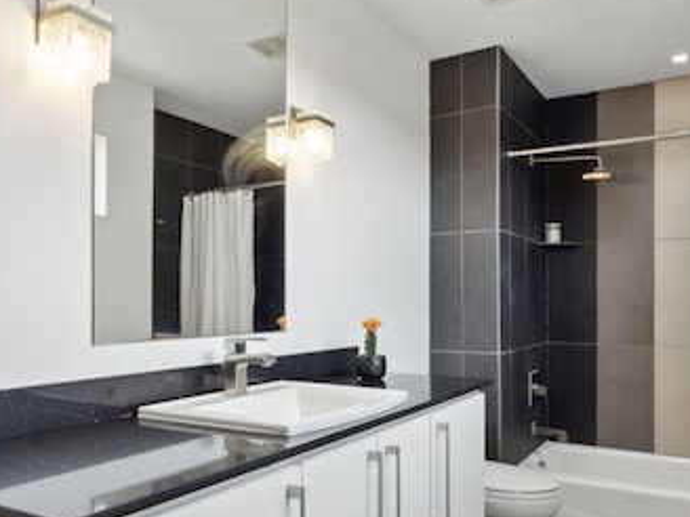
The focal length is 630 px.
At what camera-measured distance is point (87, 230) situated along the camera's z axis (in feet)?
5.03

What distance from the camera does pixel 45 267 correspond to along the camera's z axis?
1.43 m

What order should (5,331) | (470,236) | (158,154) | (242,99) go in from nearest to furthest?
(5,331) < (158,154) < (242,99) < (470,236)

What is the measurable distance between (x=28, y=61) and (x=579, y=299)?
3.12 metres

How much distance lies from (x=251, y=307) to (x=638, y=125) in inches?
103

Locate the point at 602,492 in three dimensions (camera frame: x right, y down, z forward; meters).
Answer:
(1.23, 1.12, 2.92)

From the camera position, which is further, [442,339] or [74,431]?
[442,339]

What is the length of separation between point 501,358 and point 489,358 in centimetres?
6

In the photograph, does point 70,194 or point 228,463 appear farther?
point 70,194

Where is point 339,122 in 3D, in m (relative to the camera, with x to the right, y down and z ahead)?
(-0.02, -0.53, 2.51)

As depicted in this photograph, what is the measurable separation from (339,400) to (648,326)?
227 cm

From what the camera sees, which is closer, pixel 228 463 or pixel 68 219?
pixel 228 463

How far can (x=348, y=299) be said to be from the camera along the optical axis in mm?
2508

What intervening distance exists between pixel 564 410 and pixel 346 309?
185 centimetres

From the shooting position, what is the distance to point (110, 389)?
1548mm

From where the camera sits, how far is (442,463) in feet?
6.43

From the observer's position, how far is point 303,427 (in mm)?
1384

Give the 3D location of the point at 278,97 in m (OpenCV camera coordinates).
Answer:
(-0.23, -0.54, 2.19)

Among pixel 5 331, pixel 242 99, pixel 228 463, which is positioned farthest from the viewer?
pixel 242 99

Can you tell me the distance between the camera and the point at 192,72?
1889 millimetres

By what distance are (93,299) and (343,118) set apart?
1.34 metres

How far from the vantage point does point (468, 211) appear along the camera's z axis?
10.1 ft

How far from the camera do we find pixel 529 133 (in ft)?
11.4
